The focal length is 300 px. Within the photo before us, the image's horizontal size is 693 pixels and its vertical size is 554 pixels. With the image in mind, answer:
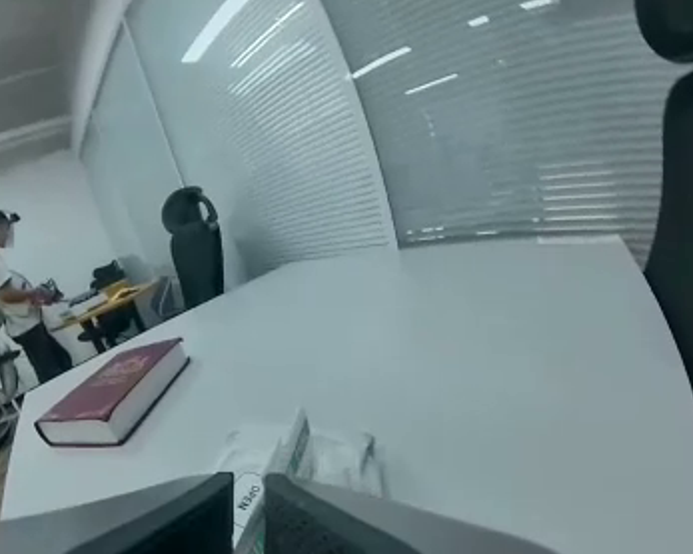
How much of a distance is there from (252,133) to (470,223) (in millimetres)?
808

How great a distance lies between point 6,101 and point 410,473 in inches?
172.52

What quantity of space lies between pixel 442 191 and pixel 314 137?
1.387ft

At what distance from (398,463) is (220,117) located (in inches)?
52.40

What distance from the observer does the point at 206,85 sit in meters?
1.093

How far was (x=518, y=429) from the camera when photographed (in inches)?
8.25

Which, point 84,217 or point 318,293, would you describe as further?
point 84,217

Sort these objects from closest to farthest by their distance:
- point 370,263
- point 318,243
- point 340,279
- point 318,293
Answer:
point 318,293 < point 340,279 < point 370,263 < point 318,243

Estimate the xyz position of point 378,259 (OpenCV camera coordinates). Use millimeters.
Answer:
(86, -48, 844)

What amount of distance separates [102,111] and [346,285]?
2.470 meters

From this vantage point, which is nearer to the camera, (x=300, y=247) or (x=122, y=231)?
(x=300, y=247)

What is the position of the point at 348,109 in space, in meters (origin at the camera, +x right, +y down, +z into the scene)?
(0.024, -0.476, 0.847)

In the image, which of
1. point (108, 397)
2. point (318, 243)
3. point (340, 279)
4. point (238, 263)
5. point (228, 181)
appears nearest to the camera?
point (108, 397)

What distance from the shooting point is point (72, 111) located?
211.0 centimetres

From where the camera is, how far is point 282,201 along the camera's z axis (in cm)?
111.8

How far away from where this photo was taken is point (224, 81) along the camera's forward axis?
40.80 inches

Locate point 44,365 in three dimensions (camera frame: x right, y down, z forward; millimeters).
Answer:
(-2004, 538, 1319)

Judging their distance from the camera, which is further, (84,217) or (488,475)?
(84,217)

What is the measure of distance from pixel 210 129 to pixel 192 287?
710 millimetres

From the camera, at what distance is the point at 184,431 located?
0.266 metres

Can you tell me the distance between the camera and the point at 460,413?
0.789 ft

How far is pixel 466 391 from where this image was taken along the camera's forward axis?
0.870ft

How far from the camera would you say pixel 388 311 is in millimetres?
487
